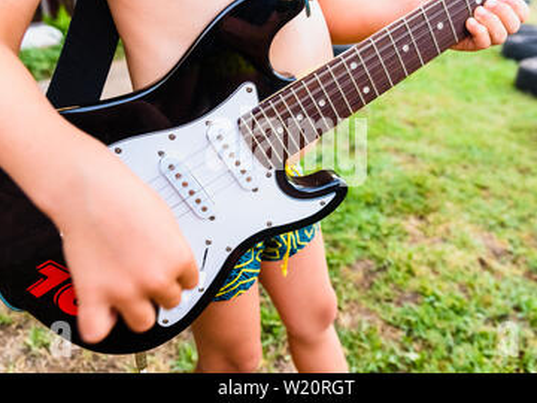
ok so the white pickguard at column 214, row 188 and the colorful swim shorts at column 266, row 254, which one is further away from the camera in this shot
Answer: colorful swim shorts
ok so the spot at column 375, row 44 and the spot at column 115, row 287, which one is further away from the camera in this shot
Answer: spot at column 375, row 44
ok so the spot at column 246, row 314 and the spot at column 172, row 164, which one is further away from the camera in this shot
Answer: spot at column 246, row 314
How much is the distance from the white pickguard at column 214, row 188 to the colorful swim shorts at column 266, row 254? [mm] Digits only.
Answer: 150
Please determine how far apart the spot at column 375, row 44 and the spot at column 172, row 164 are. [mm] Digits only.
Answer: 255
